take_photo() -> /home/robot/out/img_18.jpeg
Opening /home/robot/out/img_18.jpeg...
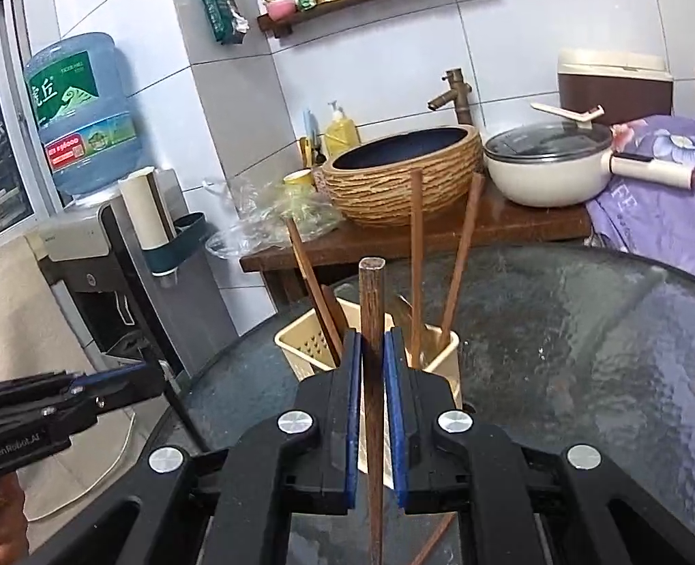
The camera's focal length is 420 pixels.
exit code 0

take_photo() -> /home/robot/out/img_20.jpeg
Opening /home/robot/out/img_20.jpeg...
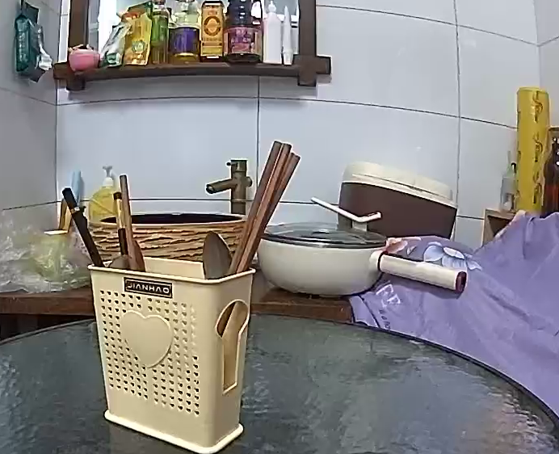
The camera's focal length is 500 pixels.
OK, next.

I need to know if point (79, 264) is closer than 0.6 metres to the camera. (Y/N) N
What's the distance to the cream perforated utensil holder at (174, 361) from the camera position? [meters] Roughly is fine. The cream perforated utensil holder at (174, 361) appears at a camera distance of 0.40 metres.
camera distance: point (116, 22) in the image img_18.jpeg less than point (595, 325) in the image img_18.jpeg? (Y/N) N
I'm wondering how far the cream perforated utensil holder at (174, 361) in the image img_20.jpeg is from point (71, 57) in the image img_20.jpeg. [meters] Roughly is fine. Point (71, 57) in the image img_20.jpeg and the cream perforated utensil holder at (174, 361) in the image img_20.jpeg sit about 1.16 metres from each other.
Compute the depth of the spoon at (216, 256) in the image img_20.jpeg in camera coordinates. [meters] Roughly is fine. The camera sees the spoon at (216, 256) in the image img_20.jpeg at a depth of 0.43 metres.
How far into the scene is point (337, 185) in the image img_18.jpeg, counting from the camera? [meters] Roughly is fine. Point (337, 185) in the image img_18.jpeg has a depth from the camera of 0.90 metres.
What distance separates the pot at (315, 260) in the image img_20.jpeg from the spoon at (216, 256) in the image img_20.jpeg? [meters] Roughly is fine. The direct distance between the pot at (315, 260) in the image img_20.jpeg and the spoon at (216, 256) in the image img_20.jpeg works out to 0.56 metres.
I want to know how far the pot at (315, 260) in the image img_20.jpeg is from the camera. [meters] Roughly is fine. Relative to the camera, the pot at (315, 260) in the image img_20.jpeg sits at a depth of 0.98 metres.
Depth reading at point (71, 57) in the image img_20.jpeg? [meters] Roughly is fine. The range from the camera to point (71, 57) in the image img_20.jpeg is 1.26 metres.
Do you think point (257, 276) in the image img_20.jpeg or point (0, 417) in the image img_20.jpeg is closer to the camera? Looking at point (257, 276) in the image img_20.jpeg and point (0, 417) in the image img_20.jpeg, the camera sits closer to point (0, 417) in the image img_20.jpeg.
